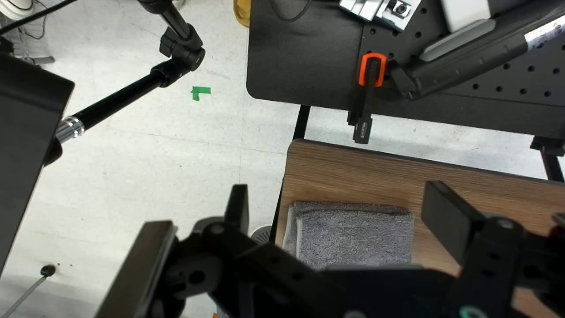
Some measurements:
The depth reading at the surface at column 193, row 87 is 1.22 m.
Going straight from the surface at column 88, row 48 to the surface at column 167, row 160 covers 0.52 m.
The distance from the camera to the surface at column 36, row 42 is 1.26 m.
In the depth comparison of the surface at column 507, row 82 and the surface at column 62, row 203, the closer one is the surface at column 507, row 82.
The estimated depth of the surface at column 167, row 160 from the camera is 1.37 m.
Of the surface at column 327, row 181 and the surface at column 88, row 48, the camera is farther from the surface at column 88, row 48.
